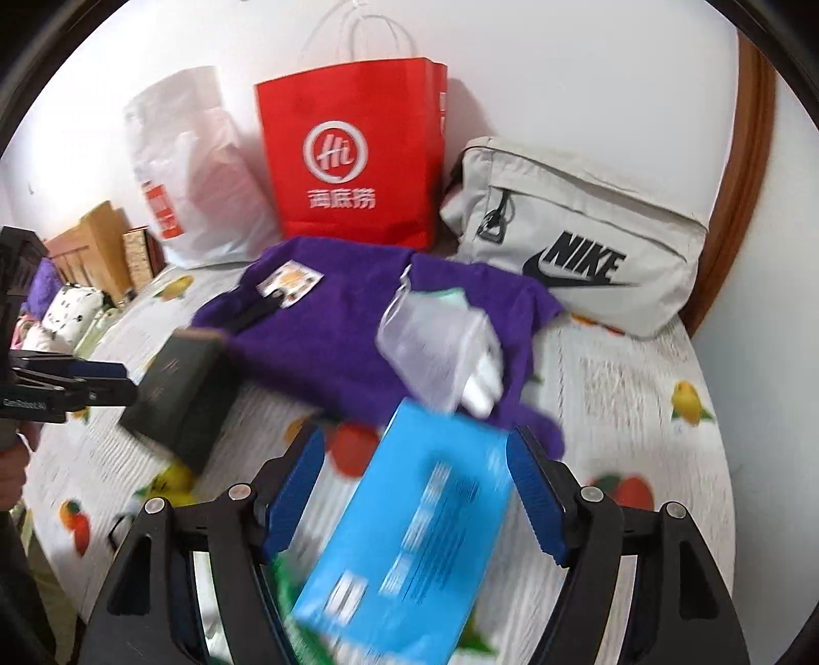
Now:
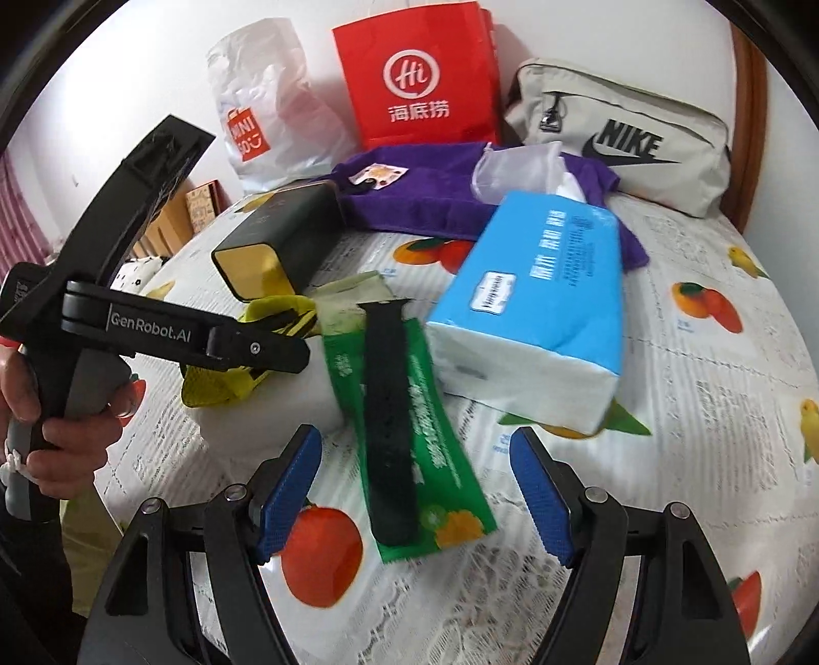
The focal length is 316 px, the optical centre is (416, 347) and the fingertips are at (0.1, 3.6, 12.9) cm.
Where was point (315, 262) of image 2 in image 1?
[213, 428]
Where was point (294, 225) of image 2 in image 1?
[185, 407]
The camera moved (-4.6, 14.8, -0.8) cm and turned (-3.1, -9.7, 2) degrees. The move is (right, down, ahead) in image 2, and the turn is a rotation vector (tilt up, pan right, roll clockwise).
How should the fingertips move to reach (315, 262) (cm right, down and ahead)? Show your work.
Same point in image 1: (213, 428)
Lens distortion: too large to triangulate
Depth by eye ≈ 26.8 cm
Right of the camera ≈ -9.2 cm
Down from the camera ≈ -7.7 cm
Offset = (right, down, depth) - fingertips = (-9.2, -7.7, 26.8) - (0.1, 3.6, 12.9) = (-9.3, -11.3, 13.9) cm
Between the fingers? no
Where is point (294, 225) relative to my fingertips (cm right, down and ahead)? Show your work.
Same point in image 1: (185, 407)
Lens distortion: too large to triangulate
Depth by eye ≈ 23.1 cm
Right of the camera ≈ -10.0 cm
Down from the camera ≈ -10.0 cm
Offset = (right, down, depth) - fingertips = (-10.0, -10.0, 23.1) - (0.1, 3.6, 12.9) = (-10.1, -13.6, 10.2) cm
Between the fingers? no
